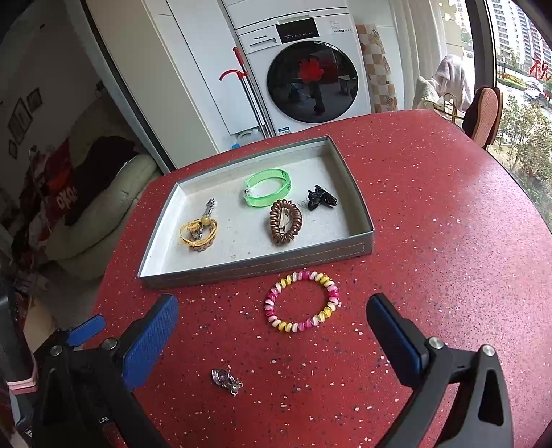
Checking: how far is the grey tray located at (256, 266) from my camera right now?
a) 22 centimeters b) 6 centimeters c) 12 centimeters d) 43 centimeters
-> a
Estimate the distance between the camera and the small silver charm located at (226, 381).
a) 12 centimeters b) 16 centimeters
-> b
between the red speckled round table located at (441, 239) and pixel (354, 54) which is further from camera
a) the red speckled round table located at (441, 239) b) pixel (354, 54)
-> b
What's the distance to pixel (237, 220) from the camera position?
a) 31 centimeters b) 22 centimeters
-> a
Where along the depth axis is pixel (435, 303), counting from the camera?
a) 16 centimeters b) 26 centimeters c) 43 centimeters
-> a
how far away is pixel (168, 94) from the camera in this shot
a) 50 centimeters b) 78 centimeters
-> b
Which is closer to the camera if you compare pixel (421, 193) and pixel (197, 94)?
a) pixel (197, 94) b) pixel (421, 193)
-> b
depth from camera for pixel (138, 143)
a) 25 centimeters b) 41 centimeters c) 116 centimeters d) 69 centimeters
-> c
